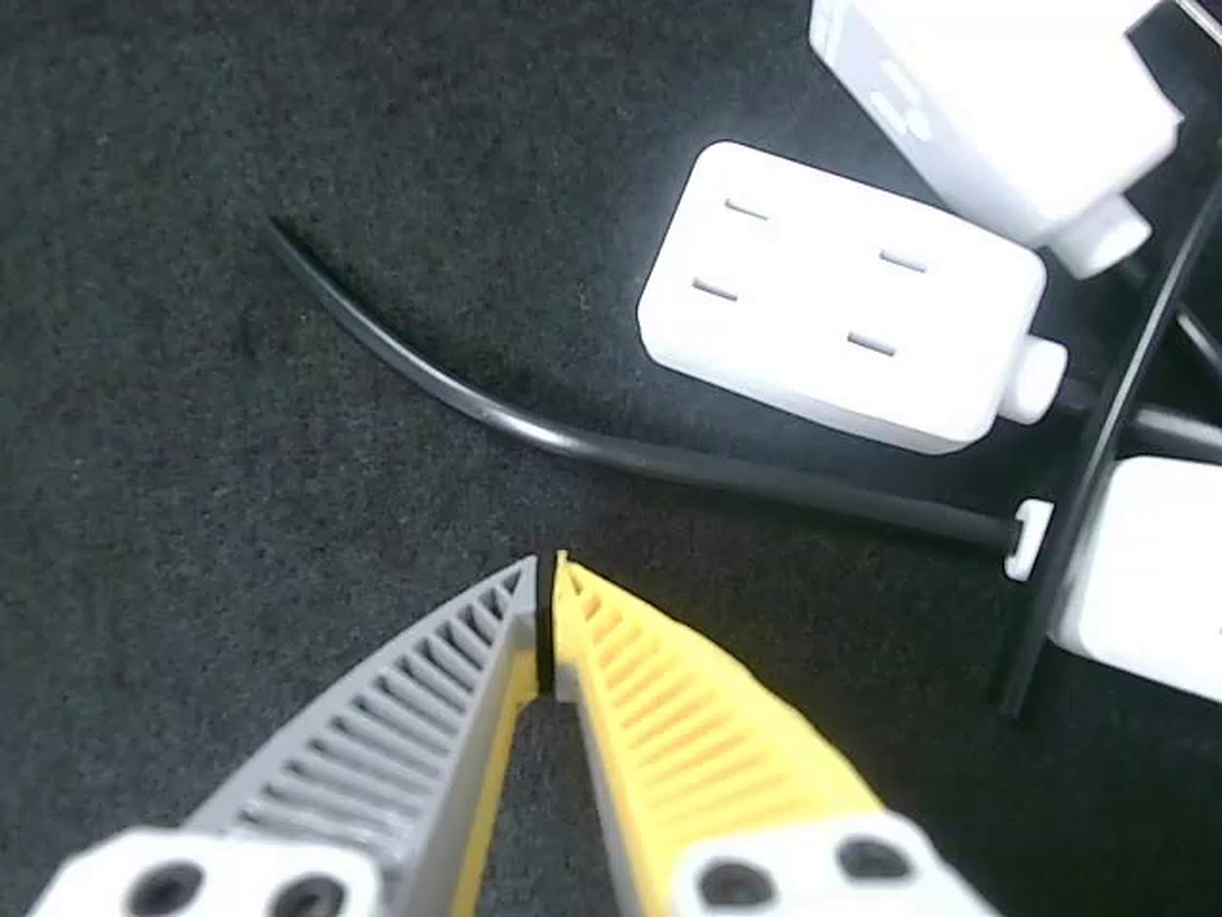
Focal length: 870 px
> If the camera image were flipped horizontally, on which side of the white outlet socket block at (808, 291) would the white plug at (1024, 106) appear, right or left?
left
> If the image were flipped horizontally, which would be further left, the white plug at (1024, 106) or the white outlet socket block at (808, 291)?
the white plug
